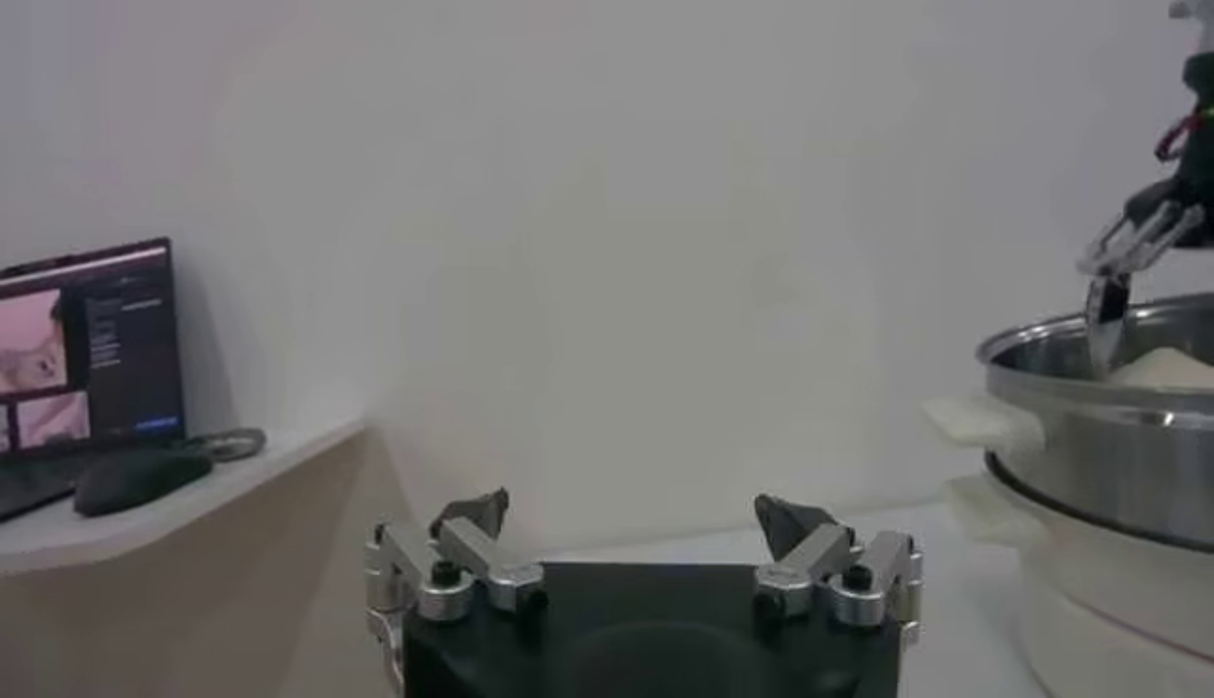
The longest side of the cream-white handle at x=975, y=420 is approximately 69 mm.
